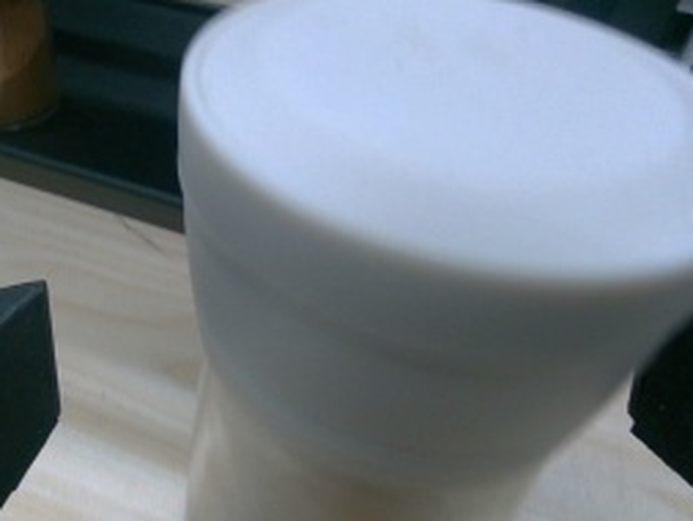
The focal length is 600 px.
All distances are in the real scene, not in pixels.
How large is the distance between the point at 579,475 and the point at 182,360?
0.414 ft

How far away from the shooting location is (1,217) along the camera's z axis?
22.1cm

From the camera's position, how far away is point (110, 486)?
0.505ft

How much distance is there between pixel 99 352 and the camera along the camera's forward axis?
185 millimetres

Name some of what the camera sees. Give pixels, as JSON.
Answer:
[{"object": "white-lidded jar", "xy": [447, 305]}]

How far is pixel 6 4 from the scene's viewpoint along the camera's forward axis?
8.78 inches

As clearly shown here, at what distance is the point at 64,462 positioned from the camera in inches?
6.13

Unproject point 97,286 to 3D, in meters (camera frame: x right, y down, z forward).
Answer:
(-0.089, 0.009, 0.204)

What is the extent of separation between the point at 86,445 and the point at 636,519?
157mm

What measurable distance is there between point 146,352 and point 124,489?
1.84 inches

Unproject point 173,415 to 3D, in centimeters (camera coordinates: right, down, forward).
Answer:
(-5.2, 4.6, 17.3)

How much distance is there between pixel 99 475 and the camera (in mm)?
155

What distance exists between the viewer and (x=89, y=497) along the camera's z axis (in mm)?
150

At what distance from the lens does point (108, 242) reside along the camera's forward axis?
221 mm
